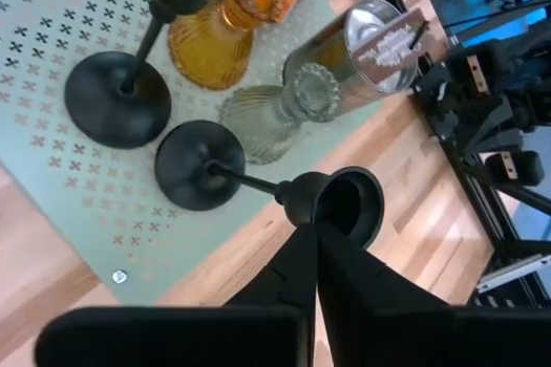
the grey-olive holder near 278,109 offset from the fingertips along pointing direction: 157 millimetres
fingertip distance (the black bell-shaped holder near 115,84): 191 millimetres
shift to point the fingers at the grey-olive holder near 278,109: 16 millimetres to the left; 20 millimetres up
